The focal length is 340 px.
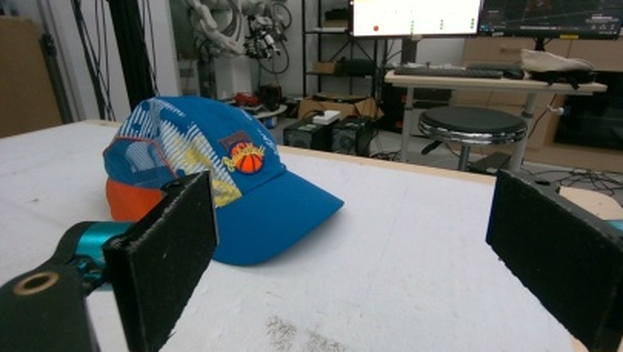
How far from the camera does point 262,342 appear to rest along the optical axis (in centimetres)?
19.6

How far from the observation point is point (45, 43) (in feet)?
5.89

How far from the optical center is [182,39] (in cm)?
307.6

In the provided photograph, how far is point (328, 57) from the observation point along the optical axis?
347.9 centimetres

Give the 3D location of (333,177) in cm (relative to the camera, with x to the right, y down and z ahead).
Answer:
(2.7, 0.2, 41.6)

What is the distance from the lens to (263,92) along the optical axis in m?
3.60

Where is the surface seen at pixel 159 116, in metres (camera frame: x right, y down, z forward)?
(-0.139, -0.055, 0.306)

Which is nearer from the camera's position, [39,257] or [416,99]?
[39,257]

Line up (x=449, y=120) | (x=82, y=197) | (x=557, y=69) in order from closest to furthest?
(x=82, y=197) < (x=449, y=120) < (x=557, y=69)

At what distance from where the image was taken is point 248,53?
10.149ft

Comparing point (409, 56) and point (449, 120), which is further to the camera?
point (409, 56)

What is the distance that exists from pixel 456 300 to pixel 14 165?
1.865 ft

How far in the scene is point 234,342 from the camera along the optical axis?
0.20m

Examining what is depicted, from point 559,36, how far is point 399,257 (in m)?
1.72

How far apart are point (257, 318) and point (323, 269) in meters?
0.06

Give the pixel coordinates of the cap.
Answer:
[214, 182]

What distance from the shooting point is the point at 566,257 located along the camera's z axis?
7.0 centimetres

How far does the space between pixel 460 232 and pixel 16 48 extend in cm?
221.9
